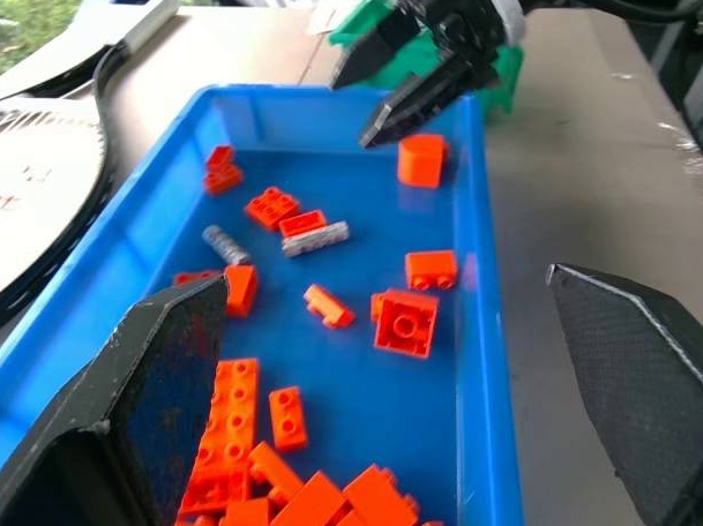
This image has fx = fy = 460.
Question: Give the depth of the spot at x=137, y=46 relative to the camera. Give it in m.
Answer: 0.587 meters

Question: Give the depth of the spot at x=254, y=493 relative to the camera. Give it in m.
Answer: 0.209 meters

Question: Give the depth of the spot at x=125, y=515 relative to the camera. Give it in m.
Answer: 0.062 meters

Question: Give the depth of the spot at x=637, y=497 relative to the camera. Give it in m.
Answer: 0.071 meters

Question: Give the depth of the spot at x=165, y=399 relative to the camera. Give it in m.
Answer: 0.068 meters

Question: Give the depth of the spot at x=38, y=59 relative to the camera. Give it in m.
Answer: 0.579 meters

